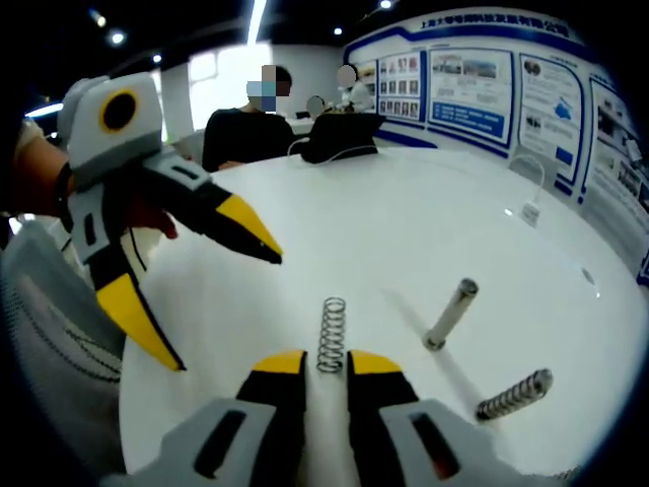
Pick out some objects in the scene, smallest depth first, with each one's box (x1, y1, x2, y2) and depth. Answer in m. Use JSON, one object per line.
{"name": "metal rod", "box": [423, 278, 479, 350], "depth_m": 0.119}
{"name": "metal coil spring", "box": [317, 297, 346, 373], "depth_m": 0.124}
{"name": "black tablet", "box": [301, 114, 385, 163], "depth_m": 0.452}
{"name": "wall poster", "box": [378, 51, 422, 121], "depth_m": 2.204}
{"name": "wall poster", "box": [356, 61, 377, 113], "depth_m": 2.776}

